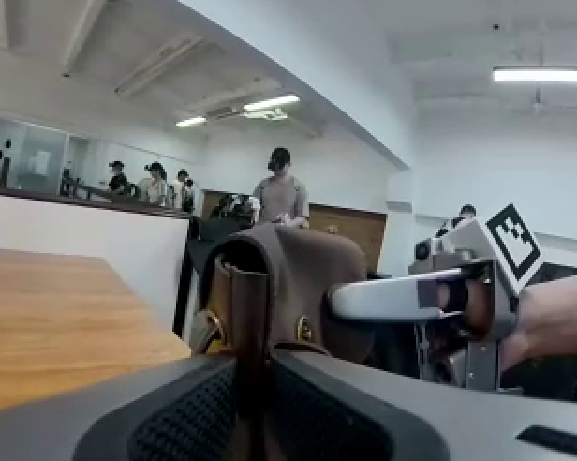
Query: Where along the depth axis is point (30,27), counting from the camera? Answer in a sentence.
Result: The distance between the lens and point (30,27) is 2.96 m.
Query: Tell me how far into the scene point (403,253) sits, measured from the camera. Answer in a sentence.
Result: The depth of point (403,253) is 4.02 m.
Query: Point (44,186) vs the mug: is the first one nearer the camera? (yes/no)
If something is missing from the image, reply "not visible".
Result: not visible
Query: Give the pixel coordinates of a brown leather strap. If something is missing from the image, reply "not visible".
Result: (248,313)
